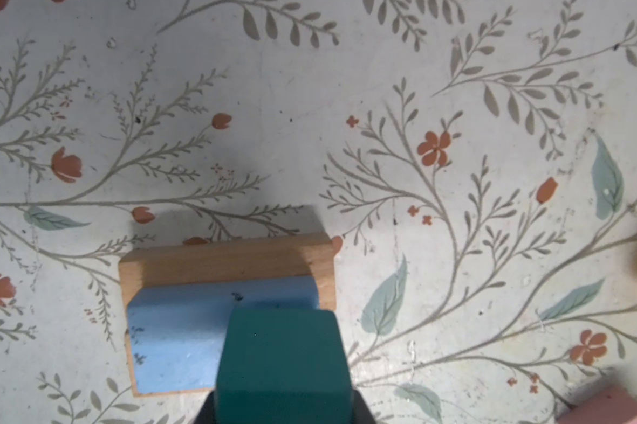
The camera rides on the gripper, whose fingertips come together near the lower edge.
Q1. aligned with the light blue block seen at (178,317) within 5 cm? Return a boolean.
A1. true

Q2. Move the end effector until it points at the teal cube — how far in each direction, sideways and vertical?
A2. 0.1 cm right, 2.0 cm up

Q3. Robot, how far forward along the gripper's axis is the light blue block seen at (178,317) from your fingertips?
A3. approx. 2.6 cm

